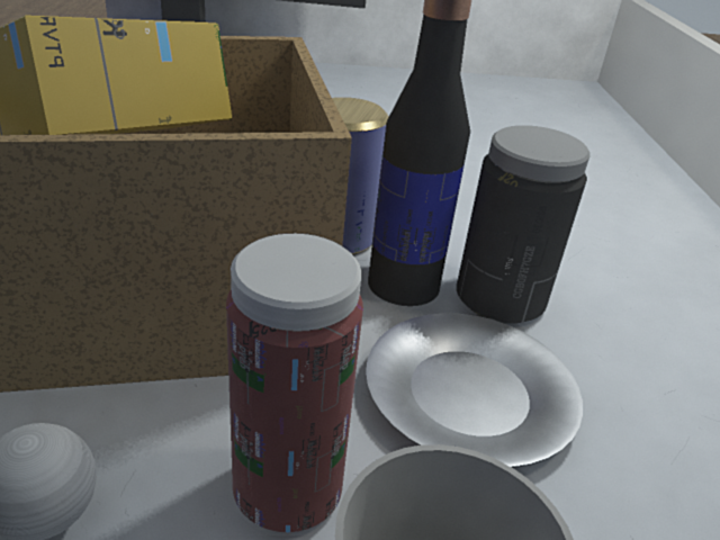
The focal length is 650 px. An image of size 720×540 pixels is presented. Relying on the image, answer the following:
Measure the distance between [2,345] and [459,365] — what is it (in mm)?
296

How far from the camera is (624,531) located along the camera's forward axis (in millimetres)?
365

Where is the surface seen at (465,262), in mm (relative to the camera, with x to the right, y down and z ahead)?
(81, -6, 507)

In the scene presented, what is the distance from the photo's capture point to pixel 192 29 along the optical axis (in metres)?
0.418

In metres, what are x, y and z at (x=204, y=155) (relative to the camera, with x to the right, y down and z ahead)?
(-0.083, -0.061, 0.342)

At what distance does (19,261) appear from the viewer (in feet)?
1.161

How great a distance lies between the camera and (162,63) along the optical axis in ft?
1.320

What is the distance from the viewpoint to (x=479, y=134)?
829mm

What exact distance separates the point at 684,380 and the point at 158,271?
370mm

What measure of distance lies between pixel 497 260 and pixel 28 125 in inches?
12.58

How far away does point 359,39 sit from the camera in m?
1.007

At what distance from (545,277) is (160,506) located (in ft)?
1.002

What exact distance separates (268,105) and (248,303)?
1.011 ft

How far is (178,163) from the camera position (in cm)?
34.2

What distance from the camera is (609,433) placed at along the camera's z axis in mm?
424

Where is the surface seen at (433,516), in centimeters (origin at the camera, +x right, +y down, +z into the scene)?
(3.3, 11.3, 29.9)

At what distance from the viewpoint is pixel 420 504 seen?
0.295m
